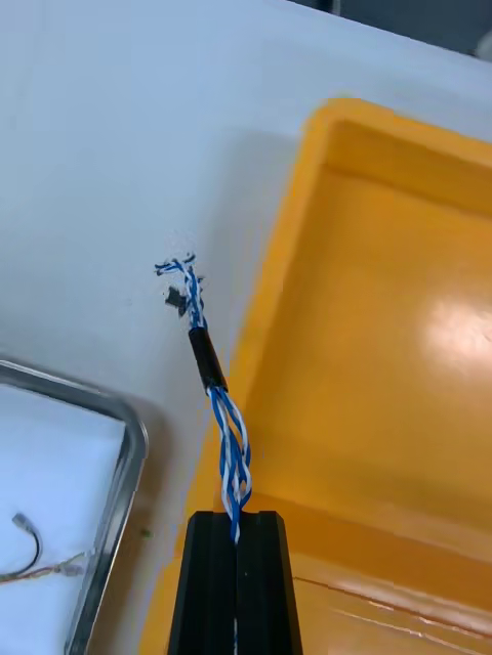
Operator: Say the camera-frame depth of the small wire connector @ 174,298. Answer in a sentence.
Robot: The range from the camera to the small wire connector @ 174,298 is 32.3 centimeters.
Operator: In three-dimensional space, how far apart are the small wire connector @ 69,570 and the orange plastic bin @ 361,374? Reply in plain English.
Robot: Straight-line distance, the small wire connector @ 69,570 to the orange plastic bin @ 361,374: 28.5 centimeters.
